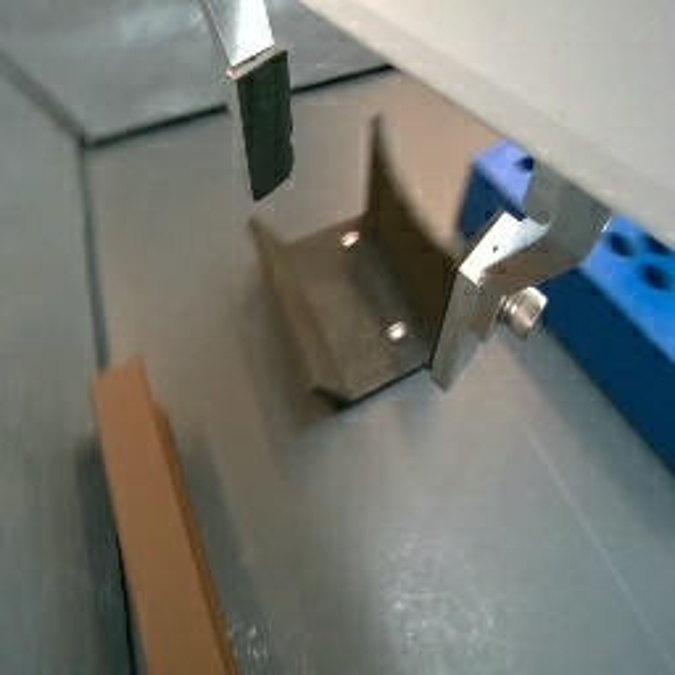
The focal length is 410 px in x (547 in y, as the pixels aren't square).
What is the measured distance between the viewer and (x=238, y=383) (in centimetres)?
28.1

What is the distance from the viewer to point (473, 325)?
0.115 meters

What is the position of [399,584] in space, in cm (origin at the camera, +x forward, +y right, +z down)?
(22.4, 3.8, 10.1)

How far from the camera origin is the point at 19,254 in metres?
0.275

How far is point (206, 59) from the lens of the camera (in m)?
0.415

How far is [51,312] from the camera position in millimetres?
269

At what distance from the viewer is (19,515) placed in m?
0.195

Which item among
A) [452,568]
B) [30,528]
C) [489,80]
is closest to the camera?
[489,80]

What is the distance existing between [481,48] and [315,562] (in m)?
0.210

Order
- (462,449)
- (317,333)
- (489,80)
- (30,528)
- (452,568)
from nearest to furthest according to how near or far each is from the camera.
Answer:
(489,80) < (30,528) < (452,568) < (462,449) < (317,333)

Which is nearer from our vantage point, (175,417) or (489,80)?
(489,80)

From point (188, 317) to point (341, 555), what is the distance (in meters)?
0.169

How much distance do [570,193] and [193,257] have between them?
296 millimetres

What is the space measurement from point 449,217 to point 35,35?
1.299ft

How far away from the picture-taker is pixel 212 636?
0.169 m

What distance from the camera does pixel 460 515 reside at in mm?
242

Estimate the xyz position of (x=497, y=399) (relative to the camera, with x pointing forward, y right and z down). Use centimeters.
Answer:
(27.9, 11.4, 3.2)

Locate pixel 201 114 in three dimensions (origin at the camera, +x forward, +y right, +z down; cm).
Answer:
(42.3, -13.2, -17.3)

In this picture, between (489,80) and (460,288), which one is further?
(460,288)

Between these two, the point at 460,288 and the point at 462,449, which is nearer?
the point at 460,288

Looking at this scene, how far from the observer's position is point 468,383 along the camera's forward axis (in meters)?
0.285

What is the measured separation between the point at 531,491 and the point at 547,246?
19.3cm

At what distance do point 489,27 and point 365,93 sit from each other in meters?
0.420
